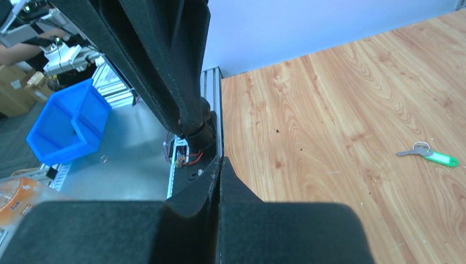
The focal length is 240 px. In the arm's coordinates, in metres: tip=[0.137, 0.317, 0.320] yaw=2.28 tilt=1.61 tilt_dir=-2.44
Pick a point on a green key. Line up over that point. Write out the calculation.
Green key: at (432, 157)
Going straight down, the gripper lands at: (221, 161)
Offset right in the picture ≈ 0.287 m
Offset up in the picture ≈ 0.155 m
Picture right, in the arm's axes = (cos(yaw), sin(yaw)) = (cos(2.28), sin(2.28)) = (-0.651, 0.759)
Picture up, in the arm's axes = (-sin(yaw), cos(yaw)) = (-0.759, -0.651)
Move = offset right · picture right + offset up · picture up = 0.287 · (-0.651, 0.759) + 0.155 · (-0.759, -0.651) = (-0.304, 0.117) m
New position = tip + move = (0.137, 0.317) + (-0.304, 0.117) = (-0.167, 0.434) m
Length of the move = √((-0.304)² + 0.117²) = 0.326 m
Lined up already (within 0.02 m)? 0.326 ≥ 0.02, so no
